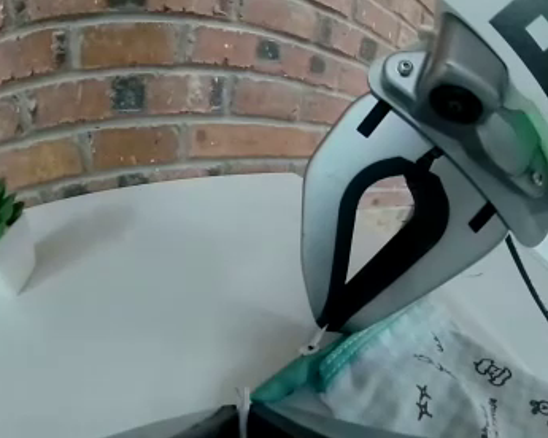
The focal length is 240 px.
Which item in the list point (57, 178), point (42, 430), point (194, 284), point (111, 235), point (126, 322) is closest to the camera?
point (42, 430)

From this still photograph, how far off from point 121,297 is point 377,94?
0.180m

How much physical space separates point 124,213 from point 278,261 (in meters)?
0.170

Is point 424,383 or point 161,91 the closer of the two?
point 424,383

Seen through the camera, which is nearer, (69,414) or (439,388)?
(69,414)

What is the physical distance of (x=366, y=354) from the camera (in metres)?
0.108

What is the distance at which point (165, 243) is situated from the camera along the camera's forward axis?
7.68 inches

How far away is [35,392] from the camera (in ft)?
0.209

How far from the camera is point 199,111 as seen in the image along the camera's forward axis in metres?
0.305

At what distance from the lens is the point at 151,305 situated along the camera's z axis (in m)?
0.134

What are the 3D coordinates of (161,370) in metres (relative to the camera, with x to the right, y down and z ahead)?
(-0.058, 0.076, 0.097)

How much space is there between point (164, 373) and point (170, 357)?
1.0cm

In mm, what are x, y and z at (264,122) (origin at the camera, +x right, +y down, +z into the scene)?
(-12, -143, 365)

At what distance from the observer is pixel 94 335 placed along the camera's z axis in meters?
0.104

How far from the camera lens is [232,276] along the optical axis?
0.173 metres

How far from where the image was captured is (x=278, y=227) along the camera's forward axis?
0.253 m

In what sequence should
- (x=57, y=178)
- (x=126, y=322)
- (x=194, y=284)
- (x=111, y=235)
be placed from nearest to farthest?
(x=126, y=322) → (x=194, y=284) → (x=111, y=235) → (x=57, y=178)

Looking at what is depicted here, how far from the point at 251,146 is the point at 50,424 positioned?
382mm

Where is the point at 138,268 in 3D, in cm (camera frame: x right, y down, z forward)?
(-10.2, 3.4, 16.2)

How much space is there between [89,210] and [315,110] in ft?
1.176

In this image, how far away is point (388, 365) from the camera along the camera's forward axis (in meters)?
0.102

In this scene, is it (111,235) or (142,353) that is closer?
(142,353)

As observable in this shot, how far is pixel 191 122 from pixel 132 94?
0.264 ft
